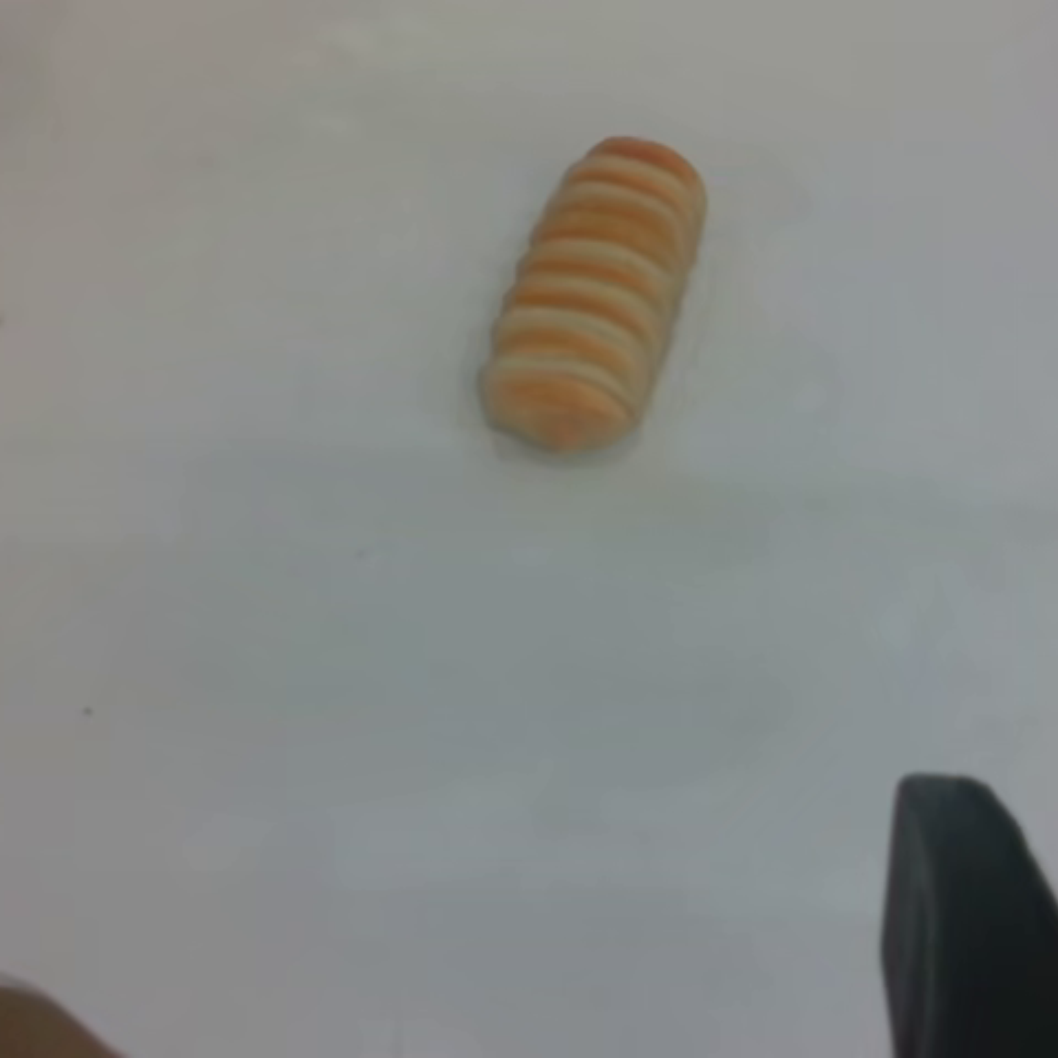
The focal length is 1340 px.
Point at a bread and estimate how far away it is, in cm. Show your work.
Location: (596, 298)
Endpoints: (518, 266), (674, 323)
Size in the image = sqrt((674 - 518)**2 + (323 - 266)**2) = 166 px
Real size ~ 6.3 cm
Depth = focal length * real size / size in the image = 1340 * 6.3 / 166 = 50.9 cm
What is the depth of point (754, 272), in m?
0.55
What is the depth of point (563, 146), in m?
0.58
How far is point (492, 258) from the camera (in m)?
0.55
